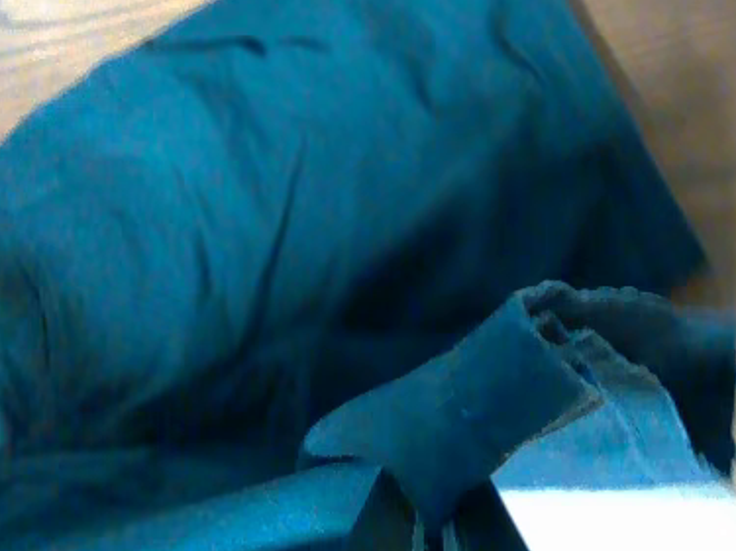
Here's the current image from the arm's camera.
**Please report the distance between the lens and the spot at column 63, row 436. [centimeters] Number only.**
42.7

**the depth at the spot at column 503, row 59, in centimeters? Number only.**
30.5

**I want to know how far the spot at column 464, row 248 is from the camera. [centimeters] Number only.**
31.0

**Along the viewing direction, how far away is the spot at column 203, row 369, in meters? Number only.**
0.380

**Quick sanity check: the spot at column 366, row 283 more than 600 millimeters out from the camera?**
no

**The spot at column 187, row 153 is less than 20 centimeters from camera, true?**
no

